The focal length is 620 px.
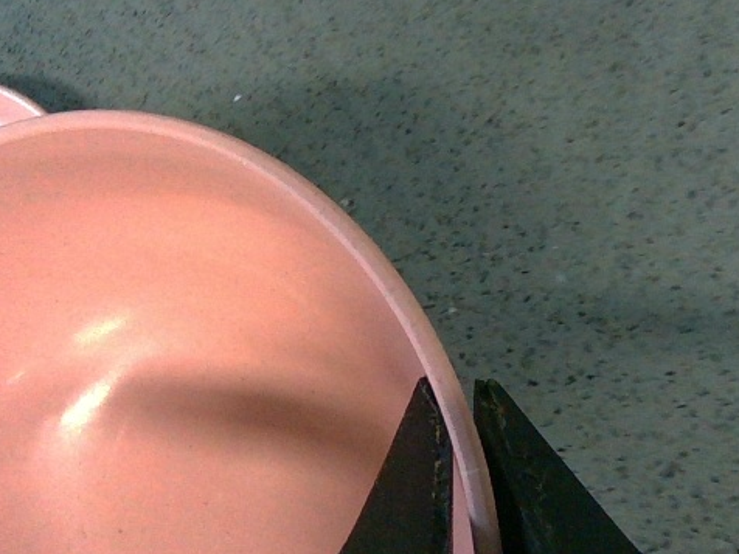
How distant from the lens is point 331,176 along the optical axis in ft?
0.72

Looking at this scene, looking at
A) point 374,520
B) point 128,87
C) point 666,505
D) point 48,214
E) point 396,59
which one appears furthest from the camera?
point 128,87

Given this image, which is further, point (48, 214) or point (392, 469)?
point (48, 214)

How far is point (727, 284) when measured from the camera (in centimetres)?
17.5

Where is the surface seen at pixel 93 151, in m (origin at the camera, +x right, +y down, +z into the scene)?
(-0.046, -0.021, 0.102)

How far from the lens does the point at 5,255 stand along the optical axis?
0.410ft

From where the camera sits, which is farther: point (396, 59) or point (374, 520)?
point (396, 59)

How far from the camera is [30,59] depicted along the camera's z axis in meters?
0.28

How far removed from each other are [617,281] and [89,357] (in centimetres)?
14.5

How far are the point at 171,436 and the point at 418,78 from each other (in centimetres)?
14.7

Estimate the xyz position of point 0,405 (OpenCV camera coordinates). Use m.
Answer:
(-0.081, 0.028, 0.138)

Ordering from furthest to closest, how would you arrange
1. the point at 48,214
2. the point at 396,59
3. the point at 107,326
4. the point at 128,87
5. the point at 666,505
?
the point at 128,87 > the point at 396,59 > the point at 666,505 > the point at 107,326 > the point at 48,214

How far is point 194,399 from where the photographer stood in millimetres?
140

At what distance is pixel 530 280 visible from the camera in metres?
0.19

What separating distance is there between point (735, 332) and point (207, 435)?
0.473 feet

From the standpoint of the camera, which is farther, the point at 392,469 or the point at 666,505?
the point at 666,505

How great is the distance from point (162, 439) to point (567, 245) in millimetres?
128

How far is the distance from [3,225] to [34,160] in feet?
0.07

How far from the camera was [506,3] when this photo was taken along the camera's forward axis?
21.7cm

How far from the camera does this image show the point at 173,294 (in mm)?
135

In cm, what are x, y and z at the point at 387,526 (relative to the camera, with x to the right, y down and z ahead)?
(0.2, 2.7, 6.8)

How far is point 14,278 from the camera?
0.13 meters

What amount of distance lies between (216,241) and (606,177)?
128 mm
